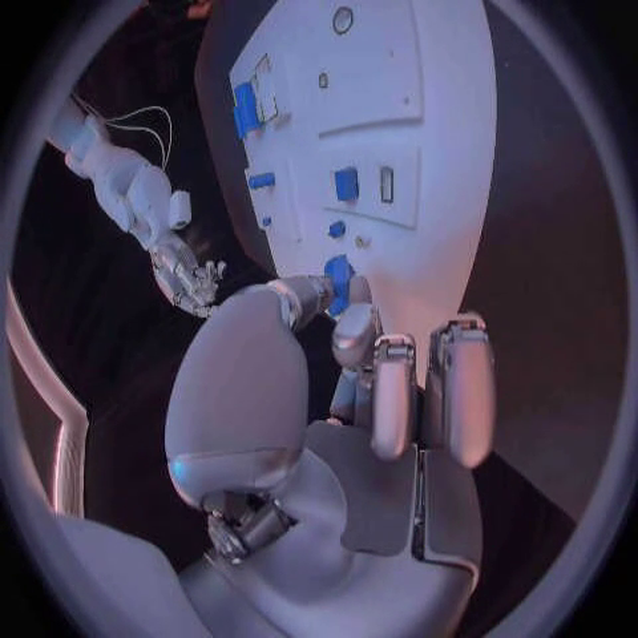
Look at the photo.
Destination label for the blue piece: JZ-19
Distance from point (285, 205) to the board @ (440, 174)? Roughly is fine. Spell it out. twenty-three centimetres
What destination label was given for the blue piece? The blue piece's destination label is JZ-19.
What distance separates point (310, 229) from the camera? Roughly is fine. Spell it out. twenty-six centimetres
I'd like the distance from the camera to the board @ (440, 174). Roughly is fine. Spell it out. ten centimetres
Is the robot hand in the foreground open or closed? Partly closed, fingers curled
Does point (403, 319) lie beyond 40 centimetres of the camera? True or false? false
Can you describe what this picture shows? A silver robot hand reaches toward a blue object on a white table holding several other blue pieces and white boards with cutouts, while another robotic hand is visible to the left.
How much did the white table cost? Can't tell from the photo
